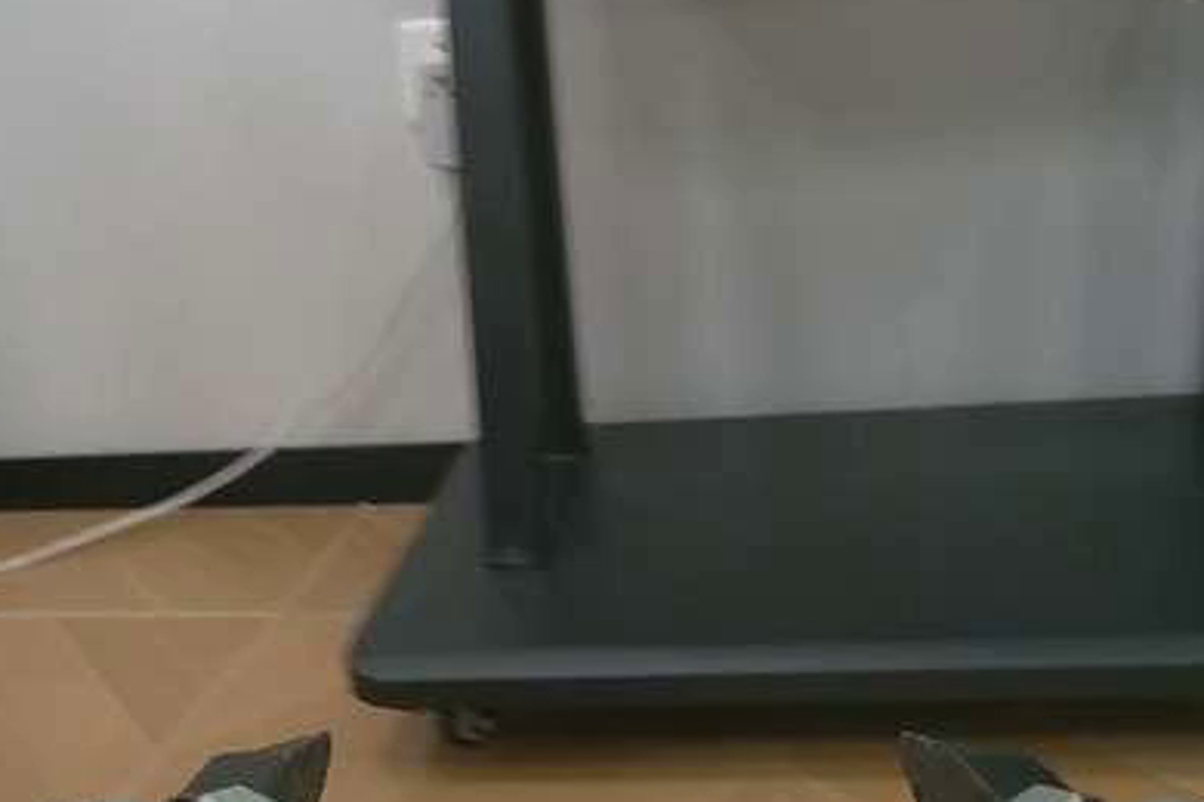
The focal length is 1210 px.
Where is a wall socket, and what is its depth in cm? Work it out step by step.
Pixel: (421, 69)
Edges: (422, 19), (431, 163)
Apparent size = √((431 - 422)² + (163 - 19)²) = 144 px
Physical size ≈ 11.5 cm
Distance from the camera = focal length × physical size / apparent size = 1210 × 11.5 / 144 = 96.6 cm
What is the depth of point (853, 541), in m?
0.77
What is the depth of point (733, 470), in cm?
90.9
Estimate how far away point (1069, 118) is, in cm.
93.2
